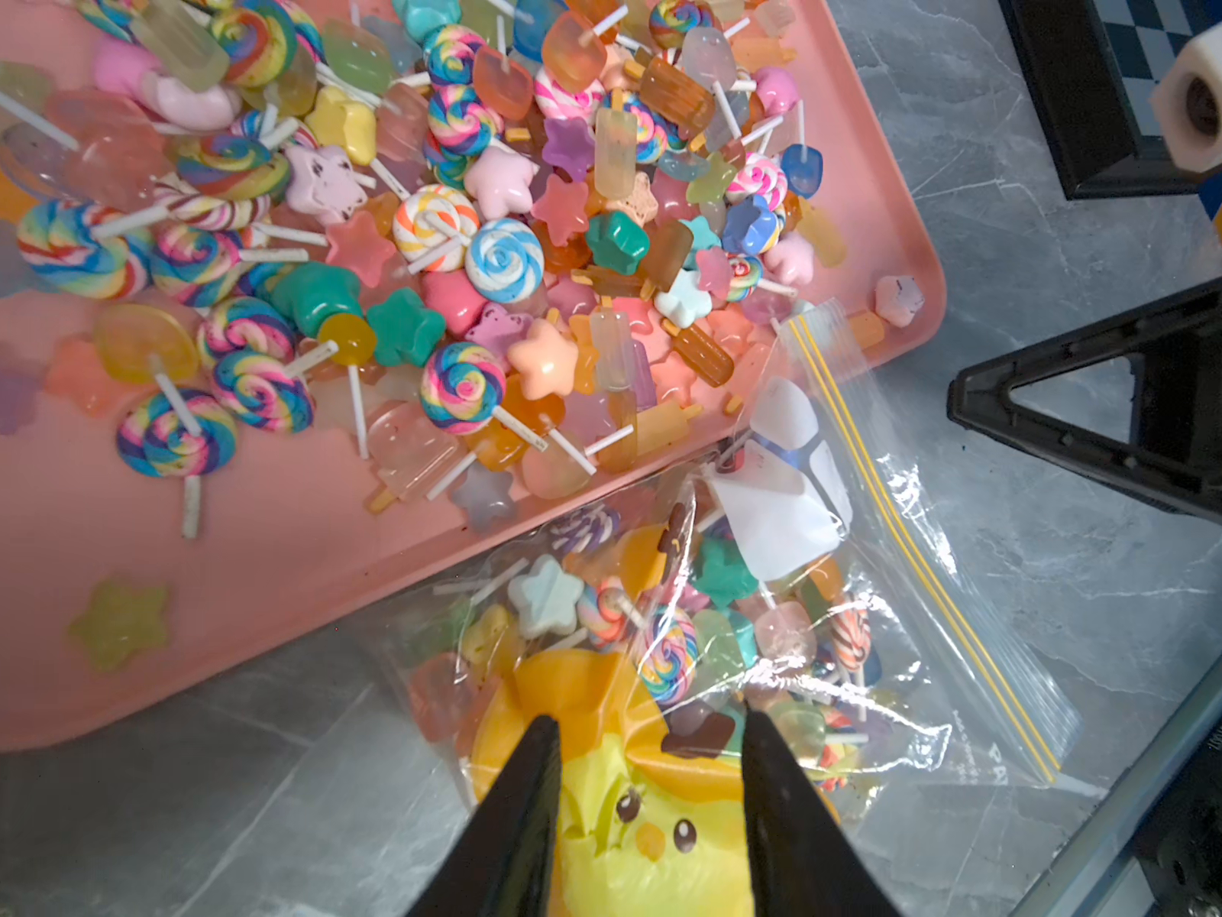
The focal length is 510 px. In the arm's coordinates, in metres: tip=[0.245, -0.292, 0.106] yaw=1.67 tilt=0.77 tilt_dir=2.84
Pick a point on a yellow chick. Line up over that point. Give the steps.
Yellow chick: pixel (651, 826)
Where the gripper would land: (604, 700)
Offset right in the picture ≈ 0.013 m
Offset up in the picture ≈ -0.028 m
Picture right, in the arm's axes = (cos(yaw), sin(yaw)) = (cos(1.67), sin(1.67)) = (-0.099, 0.995)
Picture up, in the arm's axes = (-sin(yaw), cos(yaw)) = (-0.995, -0.099)
Move = offset right × picture right + offset up × picture up = 0.013 × (-0.099, 0.995) + (-0.028) × (-0.995, -0.099) = (0.027, 0.016) m
Target = tip + move = (0.245, -0.292) + (0.027, 0.016) = (0.272, -0.276) m
Distance to move = √(0.027² + 0.016²) = 0.031 m
Lined up before moving (within 0.02 m)? 0.031 ≥ 0.02, so no
